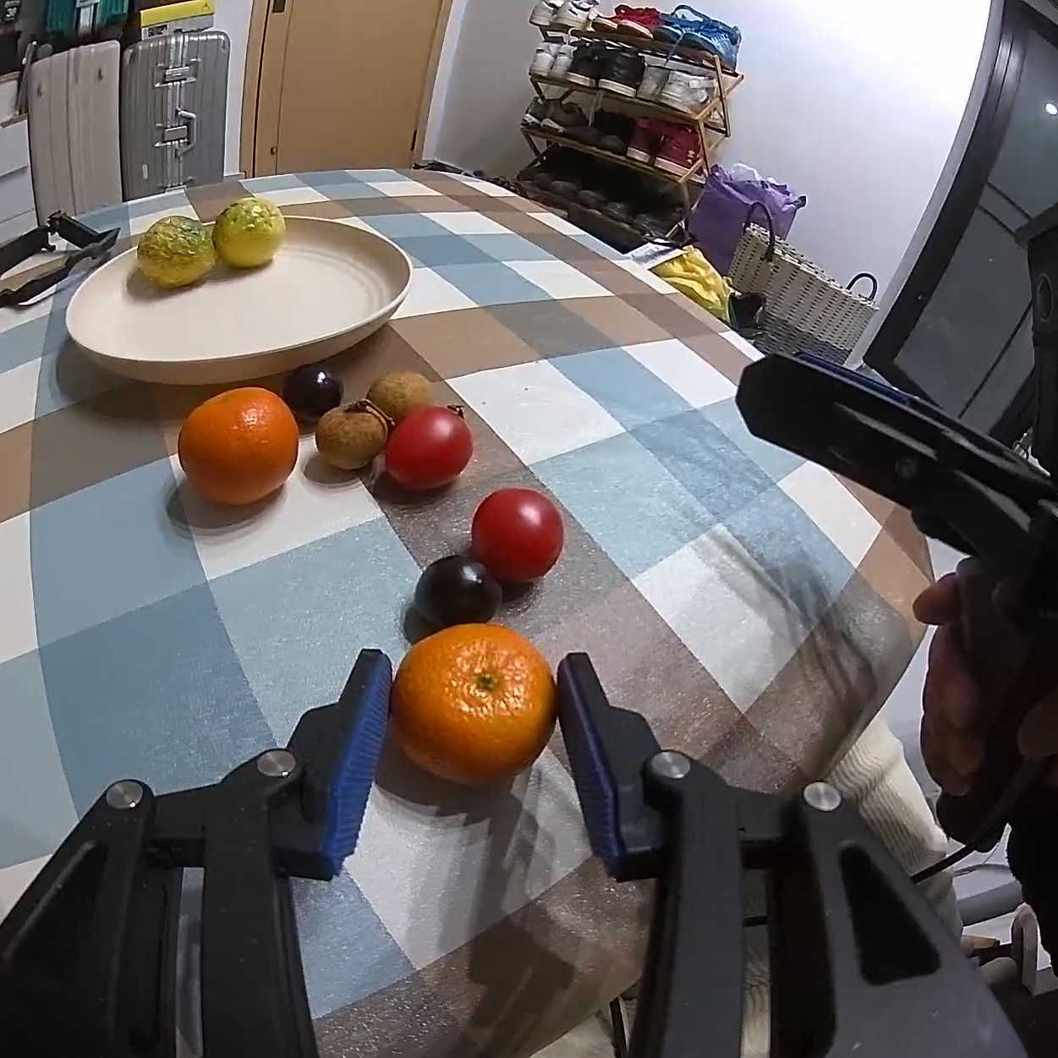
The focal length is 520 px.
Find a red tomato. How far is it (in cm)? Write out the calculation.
Position in the image: (518, 534)
Edge pixels: (517, 487), (517, 584)
Size in pixels = 584 - 487 = 97 px
Real size ≈ 3.0 cm
Depth = focal length · real size / size in pixels = 520 · 3.0 / 97 = 16.1 cm
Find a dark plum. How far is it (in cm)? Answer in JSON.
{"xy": [458, 589], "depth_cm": 14.4}
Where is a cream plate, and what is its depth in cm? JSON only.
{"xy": [285, 313], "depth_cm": 25.4}
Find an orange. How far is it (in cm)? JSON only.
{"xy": [475, 704], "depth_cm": 10.7}
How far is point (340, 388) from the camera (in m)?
0.201
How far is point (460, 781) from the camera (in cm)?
11.0
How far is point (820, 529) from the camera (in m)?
0.229
